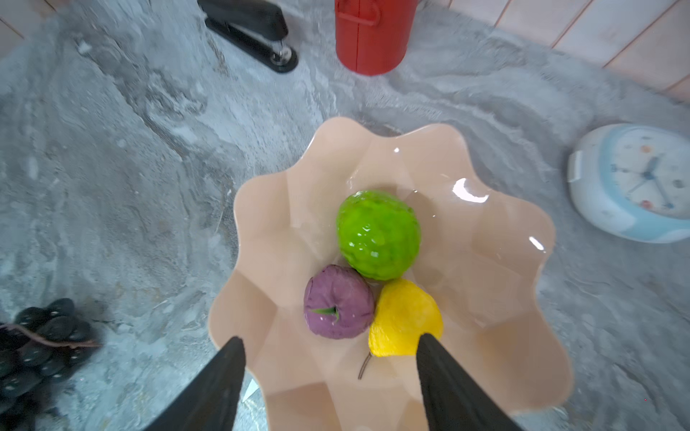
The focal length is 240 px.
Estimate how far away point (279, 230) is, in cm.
22.2
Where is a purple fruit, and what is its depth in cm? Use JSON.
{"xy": [339, 297], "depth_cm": 17.9}
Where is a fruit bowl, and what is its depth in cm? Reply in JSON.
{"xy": [487, 234], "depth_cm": 19.9}
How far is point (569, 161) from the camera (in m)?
0.243
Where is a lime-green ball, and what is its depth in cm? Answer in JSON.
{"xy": [379, 234], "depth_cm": 17.2}
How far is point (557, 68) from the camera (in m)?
0.287
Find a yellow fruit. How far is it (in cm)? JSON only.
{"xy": [408, 313], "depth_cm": 17.8}
